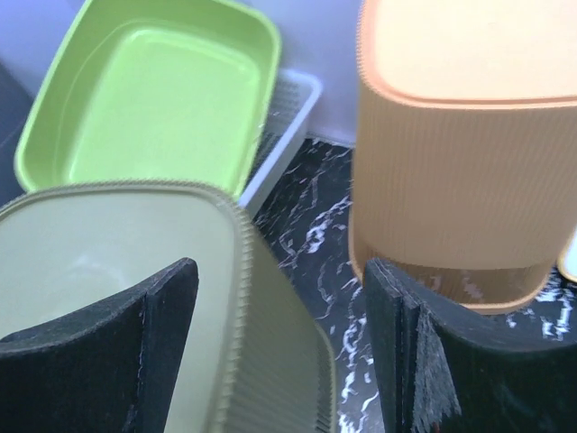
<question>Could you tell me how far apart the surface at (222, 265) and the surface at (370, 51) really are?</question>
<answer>roughly 19.4 cm</answer>
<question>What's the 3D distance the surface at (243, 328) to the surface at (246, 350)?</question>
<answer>roughly 1.3 cm</answer>
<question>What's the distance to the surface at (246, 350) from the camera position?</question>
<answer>roughly 20.4 cm</answer>
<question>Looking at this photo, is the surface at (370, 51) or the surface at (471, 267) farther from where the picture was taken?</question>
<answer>the surface at (471, 267)</answer>
